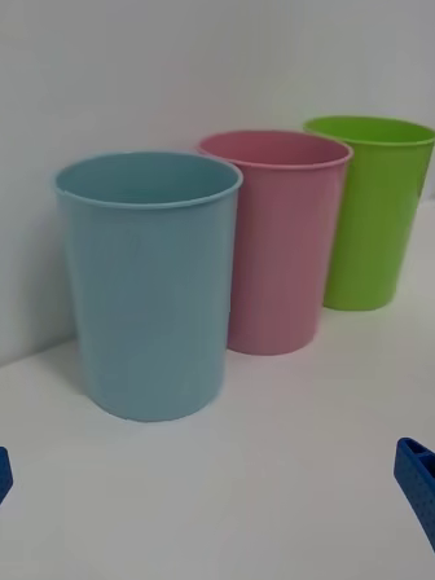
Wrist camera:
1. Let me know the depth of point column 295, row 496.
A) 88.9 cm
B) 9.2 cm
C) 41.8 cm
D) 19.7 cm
C
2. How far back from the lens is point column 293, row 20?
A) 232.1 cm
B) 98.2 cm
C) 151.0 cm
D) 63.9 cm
D
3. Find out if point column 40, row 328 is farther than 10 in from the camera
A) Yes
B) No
A
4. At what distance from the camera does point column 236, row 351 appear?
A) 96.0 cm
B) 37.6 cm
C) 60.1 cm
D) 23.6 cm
C
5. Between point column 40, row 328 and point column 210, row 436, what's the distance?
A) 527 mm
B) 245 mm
B
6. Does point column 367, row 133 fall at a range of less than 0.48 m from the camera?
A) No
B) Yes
A
